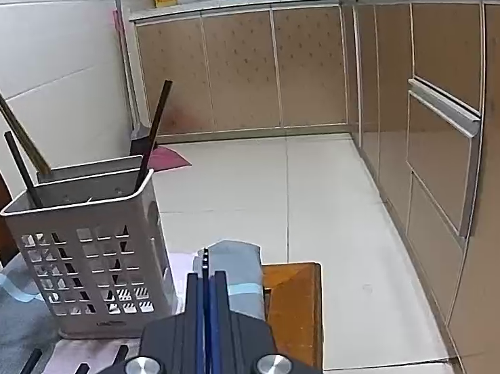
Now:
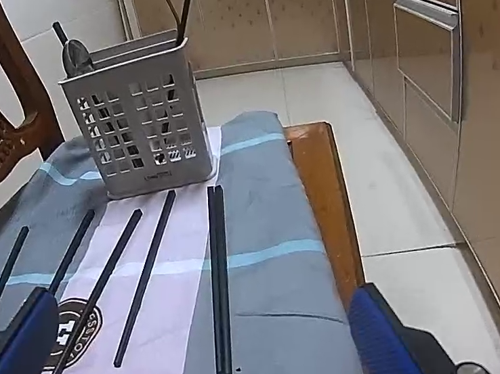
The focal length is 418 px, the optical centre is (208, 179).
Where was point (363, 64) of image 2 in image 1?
[370, 140]
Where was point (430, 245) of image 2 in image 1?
[419, 360]
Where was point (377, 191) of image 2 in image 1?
[372, 291]
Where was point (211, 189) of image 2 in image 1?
out of view
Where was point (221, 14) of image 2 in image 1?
[228, 76]
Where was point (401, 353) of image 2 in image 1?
on the gripper
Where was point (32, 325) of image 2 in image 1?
on the gripper
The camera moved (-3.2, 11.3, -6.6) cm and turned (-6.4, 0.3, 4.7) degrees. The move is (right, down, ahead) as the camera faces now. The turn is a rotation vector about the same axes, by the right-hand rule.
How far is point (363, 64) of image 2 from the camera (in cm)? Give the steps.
In image 1: (370, 140)
Lens distortion: too large to triangulate
Estimated depth ≈ 165.5 cm
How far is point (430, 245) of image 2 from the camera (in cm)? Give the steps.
In image 1: (419, 360)
Lens distortion: too large to triangulate
Estimated depth ≈ 87.1 cm
